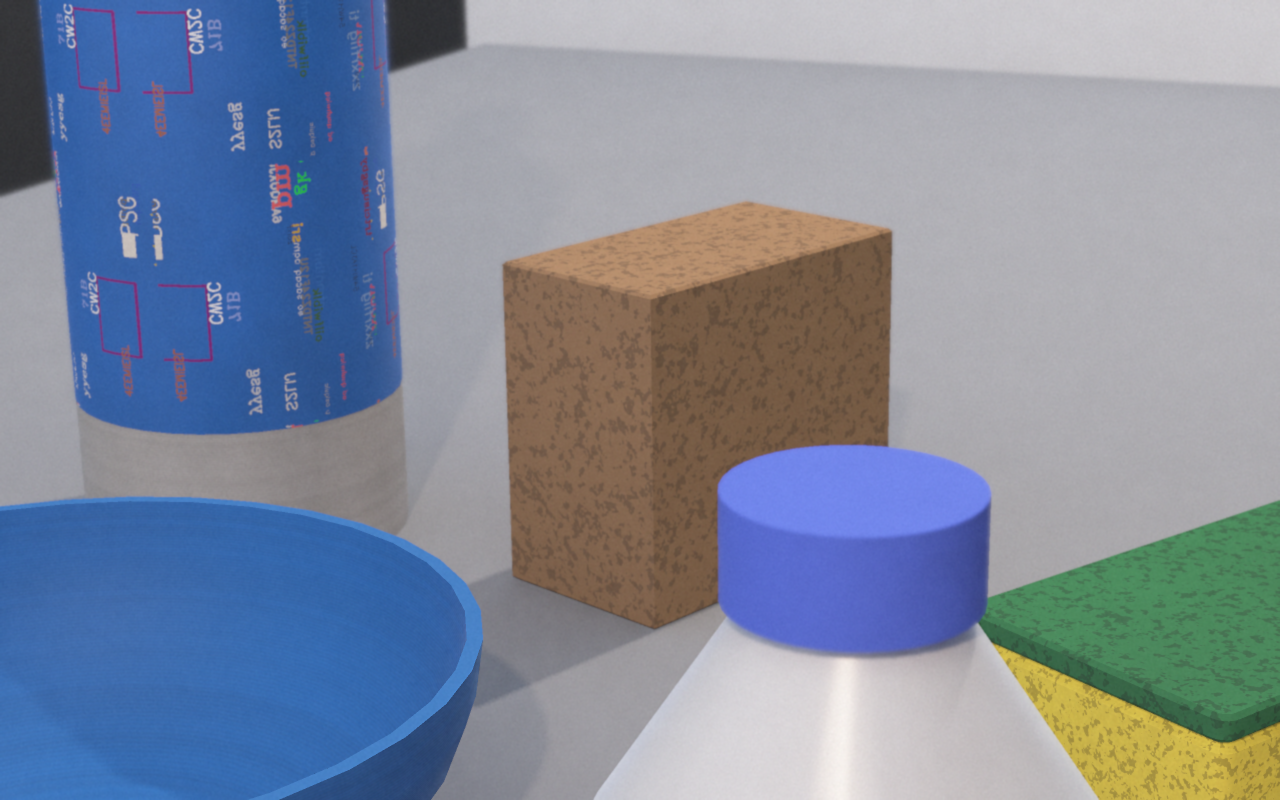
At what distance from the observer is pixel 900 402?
73.0cm

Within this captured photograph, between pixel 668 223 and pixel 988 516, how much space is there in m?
0.36

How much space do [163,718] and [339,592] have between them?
4.7 centimetres

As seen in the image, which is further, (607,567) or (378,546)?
(607,567)

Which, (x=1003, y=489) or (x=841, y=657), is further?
(x=1003, y=489)

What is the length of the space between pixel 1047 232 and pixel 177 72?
1.596 feet

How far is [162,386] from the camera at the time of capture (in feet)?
1.90

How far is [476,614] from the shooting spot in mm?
429

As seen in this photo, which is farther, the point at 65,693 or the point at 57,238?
the point at 57,238

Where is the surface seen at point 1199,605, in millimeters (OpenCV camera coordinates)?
(119, 44, 486)

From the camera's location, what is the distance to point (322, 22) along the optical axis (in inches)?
22.16

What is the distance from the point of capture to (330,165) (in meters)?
0.57

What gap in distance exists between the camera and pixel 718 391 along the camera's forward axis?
1.825 feet

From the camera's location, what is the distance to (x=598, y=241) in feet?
1.92

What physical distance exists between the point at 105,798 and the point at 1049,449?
32.5 centimetres

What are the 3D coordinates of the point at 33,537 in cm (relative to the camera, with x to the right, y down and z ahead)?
(-13.0, 3.0, 48.9)

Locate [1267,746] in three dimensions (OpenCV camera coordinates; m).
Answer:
(0.122, 0.067, 0.443)

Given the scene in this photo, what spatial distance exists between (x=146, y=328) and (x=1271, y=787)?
0.968ft

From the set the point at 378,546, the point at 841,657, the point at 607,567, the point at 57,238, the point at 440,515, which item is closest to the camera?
the point at 841,657

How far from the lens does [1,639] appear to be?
0.48 m

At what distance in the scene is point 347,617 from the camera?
18.69 inches

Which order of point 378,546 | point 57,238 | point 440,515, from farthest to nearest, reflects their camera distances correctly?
point 57,238, point 440,515, point 378,546

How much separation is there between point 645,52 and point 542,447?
88.0 cm
